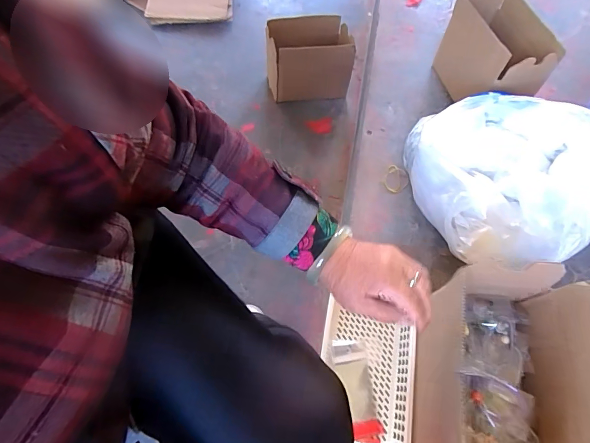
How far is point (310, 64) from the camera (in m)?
0.91
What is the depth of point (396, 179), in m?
0.71
